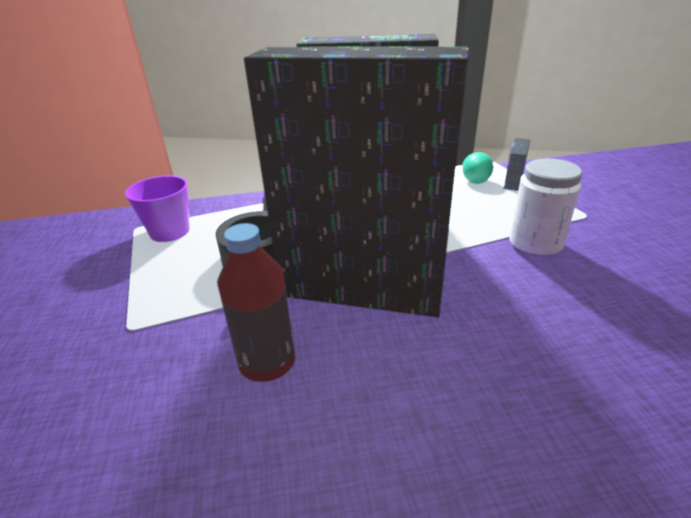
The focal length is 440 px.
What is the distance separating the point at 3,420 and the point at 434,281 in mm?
457

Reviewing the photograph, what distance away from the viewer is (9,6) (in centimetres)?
172.4

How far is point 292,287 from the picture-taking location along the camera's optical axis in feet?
1.807

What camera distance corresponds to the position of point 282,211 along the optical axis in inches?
19.30

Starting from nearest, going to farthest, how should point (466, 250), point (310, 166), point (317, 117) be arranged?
point (317, 117) → point (310, 166) → point (466, 250)

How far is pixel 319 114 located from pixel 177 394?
313mm

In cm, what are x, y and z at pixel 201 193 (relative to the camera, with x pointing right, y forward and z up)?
(-82.3, 250.9, 37.3)

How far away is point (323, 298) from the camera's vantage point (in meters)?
0.548

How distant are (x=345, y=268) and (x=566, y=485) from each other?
0.295m

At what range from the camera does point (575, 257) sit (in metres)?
0.618

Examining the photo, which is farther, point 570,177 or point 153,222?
point 153,222

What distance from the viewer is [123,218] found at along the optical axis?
0.766m

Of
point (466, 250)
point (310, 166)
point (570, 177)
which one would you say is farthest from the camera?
point (466, 250)

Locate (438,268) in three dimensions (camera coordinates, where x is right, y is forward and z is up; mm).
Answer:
(102, 482, -11)

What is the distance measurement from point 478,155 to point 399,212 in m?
0.407

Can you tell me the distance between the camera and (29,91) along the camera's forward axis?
1894 millimetres

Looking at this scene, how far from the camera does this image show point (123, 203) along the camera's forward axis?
2.243 metres

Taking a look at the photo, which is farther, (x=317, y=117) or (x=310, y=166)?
(x=310, y=166)

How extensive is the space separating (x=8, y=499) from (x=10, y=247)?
476mm

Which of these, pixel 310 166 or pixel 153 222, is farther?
pixel 153 222

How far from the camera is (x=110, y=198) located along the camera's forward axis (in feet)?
7.277

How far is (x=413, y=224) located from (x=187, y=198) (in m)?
0.393

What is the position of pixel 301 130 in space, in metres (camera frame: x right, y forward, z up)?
(-0.044, 0.431, 0.126)
